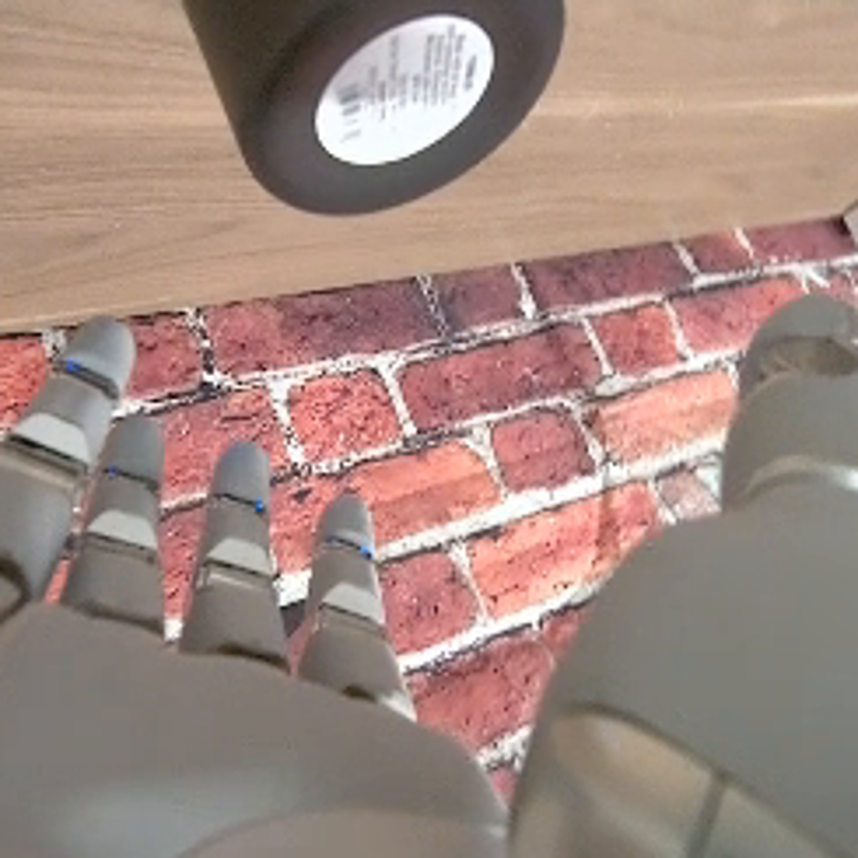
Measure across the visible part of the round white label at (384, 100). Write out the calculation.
Actual span ≈ 3.9 cm
Opposite edges: (316, 134), (492, 47)
Span in the image = √((492 − 316)² + (134 − 47)²) = 196 px
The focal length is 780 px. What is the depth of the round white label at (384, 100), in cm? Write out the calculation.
Distance from the camera = focal length × actual span ÷ span in the image = 780 × 3.9 ÷ 196 = 15.5 cm
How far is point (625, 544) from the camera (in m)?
0.614
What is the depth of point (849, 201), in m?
0.822
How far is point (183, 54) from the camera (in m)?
0.351
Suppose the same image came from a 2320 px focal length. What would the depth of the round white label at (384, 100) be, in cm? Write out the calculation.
Distance from the camera = focal length × actual span ÷ span in the image = 2320 × 3.9 ÷ 196 = 46.2 cm
